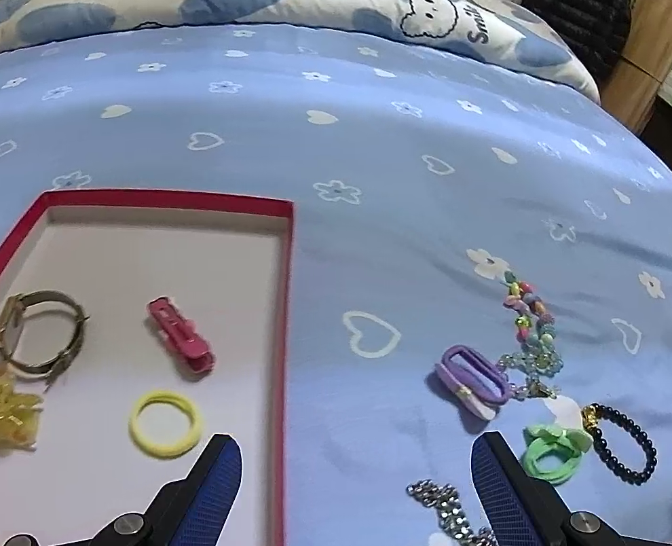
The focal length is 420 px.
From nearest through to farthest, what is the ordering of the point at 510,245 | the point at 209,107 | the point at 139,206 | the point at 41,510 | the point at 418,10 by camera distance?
the point at 41,510 < the point at 139,206 < the point at 510,245 < the point at 209,107 < the point at 418,10

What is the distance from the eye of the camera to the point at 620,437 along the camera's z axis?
23.3 centimetres

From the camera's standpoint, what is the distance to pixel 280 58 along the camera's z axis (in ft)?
2.03

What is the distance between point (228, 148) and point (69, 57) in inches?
18.49

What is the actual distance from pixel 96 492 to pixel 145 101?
0.44 meters

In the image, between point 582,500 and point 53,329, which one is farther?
point 53,329

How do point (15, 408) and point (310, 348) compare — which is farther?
point (310, 348)

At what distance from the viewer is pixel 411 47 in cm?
85.6

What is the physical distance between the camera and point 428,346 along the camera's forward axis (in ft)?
0.87

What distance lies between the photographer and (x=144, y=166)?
0.35 m

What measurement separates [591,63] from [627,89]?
0.23 metres

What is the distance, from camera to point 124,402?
0.20m

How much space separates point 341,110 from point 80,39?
59.1cm

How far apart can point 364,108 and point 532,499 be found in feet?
1.70

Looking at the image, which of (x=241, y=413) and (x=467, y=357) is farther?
(x=467, y=357)

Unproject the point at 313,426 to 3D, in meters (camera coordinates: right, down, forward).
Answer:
(-0.012, 0.080, 0.209)

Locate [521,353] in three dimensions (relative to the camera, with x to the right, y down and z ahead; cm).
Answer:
(13.3, 5.5, 27.5)

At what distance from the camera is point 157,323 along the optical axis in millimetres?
230

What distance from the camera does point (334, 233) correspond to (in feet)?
1.08

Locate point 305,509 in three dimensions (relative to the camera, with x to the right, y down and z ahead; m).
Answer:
(-0.016, 0.110, 0.174)

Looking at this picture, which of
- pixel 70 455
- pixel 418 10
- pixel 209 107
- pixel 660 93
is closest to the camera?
pixel 70 455

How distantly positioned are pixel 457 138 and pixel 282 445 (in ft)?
1.51

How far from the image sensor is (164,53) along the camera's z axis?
1.893ft
